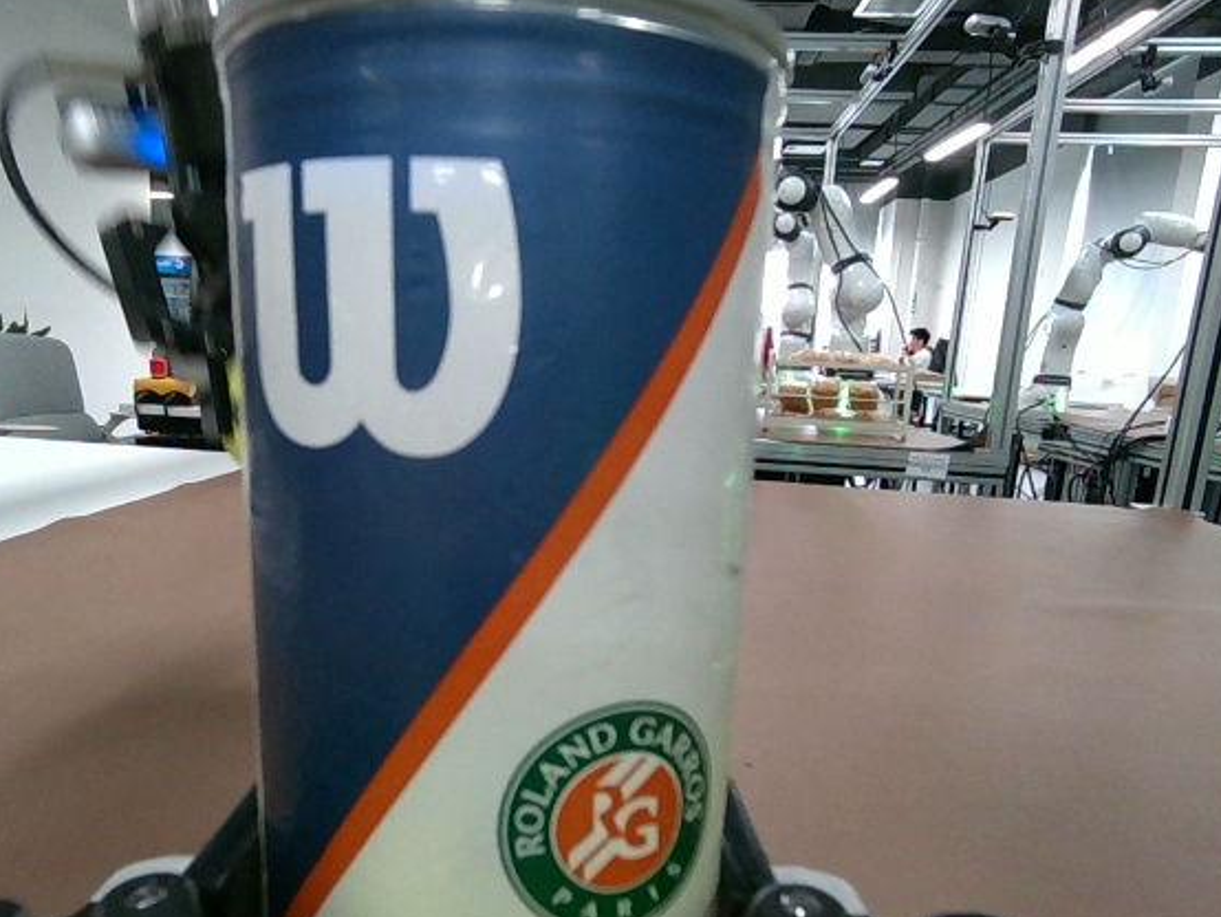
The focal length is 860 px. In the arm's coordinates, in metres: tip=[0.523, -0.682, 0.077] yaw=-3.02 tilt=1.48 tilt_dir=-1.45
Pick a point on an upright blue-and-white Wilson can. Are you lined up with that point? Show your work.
Upright blue-and-white Wilson can: pixel (501, 530)
Where the gripper would land if it went straight down: below the picture
Offset right in the picture ≈ 0.002 m
Offset up in the picture ≈ -0.059 m (as if seen from straight overhead; perspective puts the point's pixel above the landing spot)
Picture right, in the arm's axes = (cos(yaw), sin(yaw)) = (cos(-3.02), sin(-3.02)) = (-0.993, -0.121)
Picture up, in the arm's axes = (-sin(yaw), cos(yaw)) = (0.121, -0.993)
Move = offset right × picture right + offset up × picture up = 0.002 × (-0.993, -0.121) + (-0.059) × (0.121, -0.993) = (-0.009, 0.058) m
Target = tip + move = (0.523, -0.682) + (-0.009, 0.058) = (0.514, -0.624) m
Length of the move = √((-0.009)² + 0.058²) = 0.059 m
Lined up (within 0.02 m)? 0.059 ≥ 0.02, so no
